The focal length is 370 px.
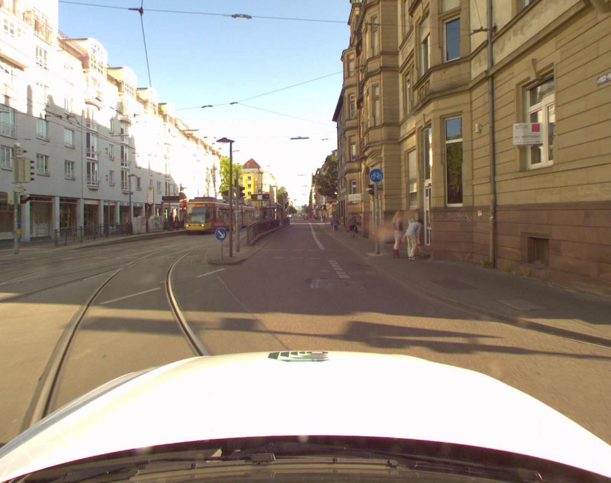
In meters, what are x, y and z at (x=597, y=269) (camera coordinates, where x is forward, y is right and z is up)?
(7.01, 5.35, -0.49)

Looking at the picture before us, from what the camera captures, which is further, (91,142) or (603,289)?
(91,142)

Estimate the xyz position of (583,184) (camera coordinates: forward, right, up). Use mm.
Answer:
(7307, 5423, 1125)

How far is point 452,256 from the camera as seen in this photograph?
12005 mm

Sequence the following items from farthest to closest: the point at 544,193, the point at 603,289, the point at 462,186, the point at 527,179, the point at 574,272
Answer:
the point at 462,186 → the point at 527,179 → the point at 544,193 → the point at 574,272 → the point at 603,289

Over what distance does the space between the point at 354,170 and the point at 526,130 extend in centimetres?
2490

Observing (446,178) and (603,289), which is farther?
(446,178)

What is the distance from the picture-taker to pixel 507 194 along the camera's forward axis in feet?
32.4

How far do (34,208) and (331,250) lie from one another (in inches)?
1103

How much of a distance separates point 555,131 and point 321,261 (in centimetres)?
757

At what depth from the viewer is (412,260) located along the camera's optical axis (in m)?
12.4

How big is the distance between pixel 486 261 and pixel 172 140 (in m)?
52.2

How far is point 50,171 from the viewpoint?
28.3 m

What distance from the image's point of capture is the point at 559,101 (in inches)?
306

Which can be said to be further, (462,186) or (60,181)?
(60,181)

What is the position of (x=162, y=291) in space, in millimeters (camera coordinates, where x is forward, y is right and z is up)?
(6736, -2627, -892)

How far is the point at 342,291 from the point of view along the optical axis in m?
7.18

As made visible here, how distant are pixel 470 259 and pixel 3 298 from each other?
11.6 m

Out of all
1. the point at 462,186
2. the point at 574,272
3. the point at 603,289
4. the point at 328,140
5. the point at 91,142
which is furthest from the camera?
the point at 91,142

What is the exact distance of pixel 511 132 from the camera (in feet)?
30.0

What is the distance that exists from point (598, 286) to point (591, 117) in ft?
10.2

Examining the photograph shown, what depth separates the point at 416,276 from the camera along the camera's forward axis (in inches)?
352

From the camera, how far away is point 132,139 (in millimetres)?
42079
